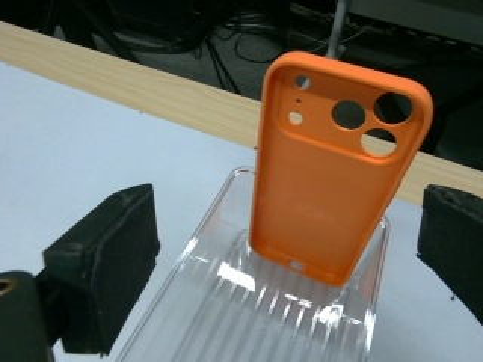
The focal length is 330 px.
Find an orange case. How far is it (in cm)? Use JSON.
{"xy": [326, 184], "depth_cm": 18.6}
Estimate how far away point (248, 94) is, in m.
1.436
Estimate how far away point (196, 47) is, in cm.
164.4
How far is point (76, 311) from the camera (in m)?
0.063
